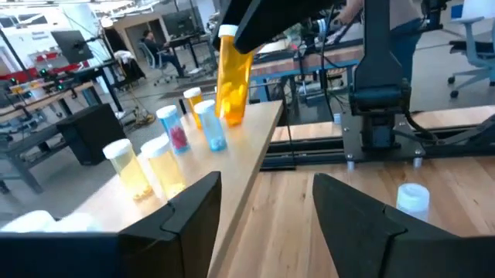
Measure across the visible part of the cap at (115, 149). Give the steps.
Real size ≈ 2.6 cm
Opposite edges: (104, 154), (130, 143)
Size in pixels = √((130 − 104)² + (154 − 143)²) = 28 px
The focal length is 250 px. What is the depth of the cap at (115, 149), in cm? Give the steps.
Distance from the camera = focal length × real size / size in pixels = 250 × 2.6 / 28 = 23.2 cm
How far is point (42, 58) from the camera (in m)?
3.48
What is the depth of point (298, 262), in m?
0.31
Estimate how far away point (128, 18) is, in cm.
451.6
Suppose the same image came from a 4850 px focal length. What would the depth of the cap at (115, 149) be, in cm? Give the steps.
Distance from the camera = focal length × real size / size in pixels = 4850 × 2.6 / 28 = 450.4 cm
